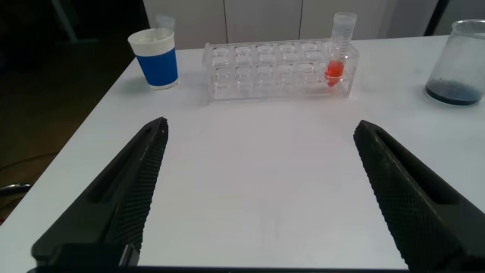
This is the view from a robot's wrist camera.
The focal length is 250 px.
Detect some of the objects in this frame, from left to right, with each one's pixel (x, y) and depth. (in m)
- blue and white cup: [154, 49], 0.405 m
- clear plastic tube rack: [292, 68], 0.393 m
- plastic centrifuge tube: [344, 23], 0.343 m
- clear beaker: [458, 78], 0.352 m

